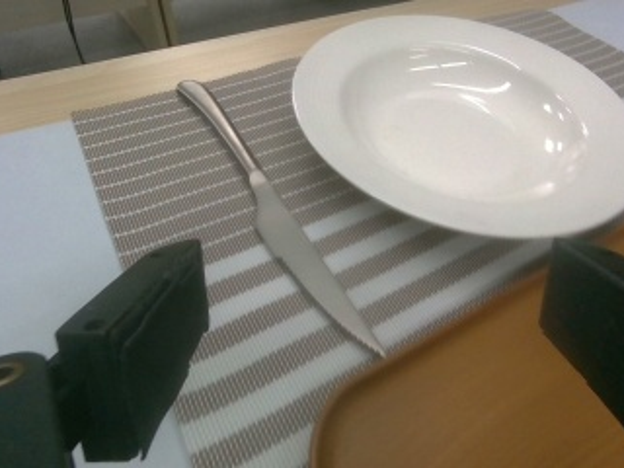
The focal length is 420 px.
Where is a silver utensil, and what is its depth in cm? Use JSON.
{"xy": [285, 238], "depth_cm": 22.0}
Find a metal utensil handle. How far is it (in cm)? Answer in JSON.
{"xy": [194, 92], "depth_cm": 28.6}
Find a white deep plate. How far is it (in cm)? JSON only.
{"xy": [463, 121], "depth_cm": 29.2}
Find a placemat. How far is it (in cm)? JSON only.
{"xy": [418, 272], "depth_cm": 21.7}
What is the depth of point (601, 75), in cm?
36.0
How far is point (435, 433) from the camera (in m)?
0.166
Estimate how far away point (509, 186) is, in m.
0.252
